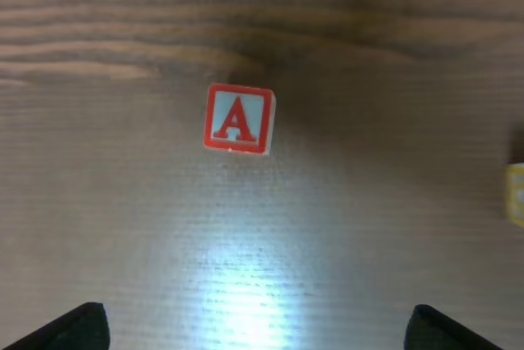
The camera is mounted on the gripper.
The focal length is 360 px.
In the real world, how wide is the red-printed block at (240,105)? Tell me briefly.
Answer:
The width of the red-printed block at (240,105) is 3.1 cm.
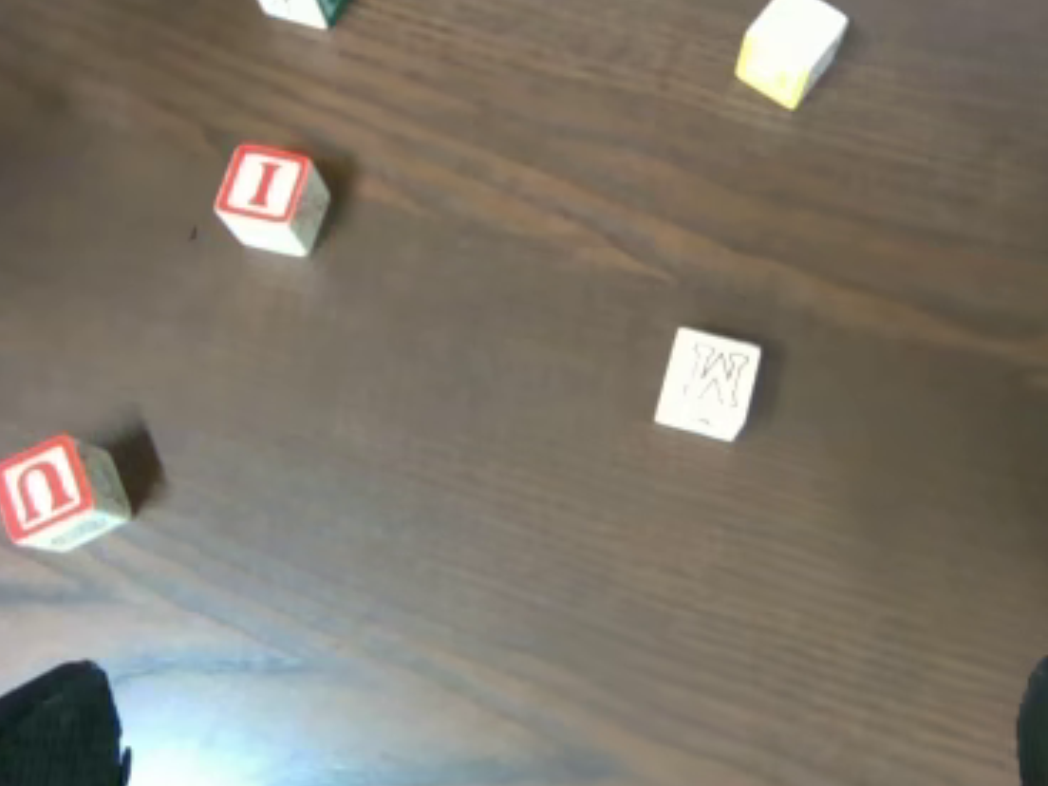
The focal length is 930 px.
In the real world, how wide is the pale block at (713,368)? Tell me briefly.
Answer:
The width of the pale block at (713,368) is 3.0 cm.
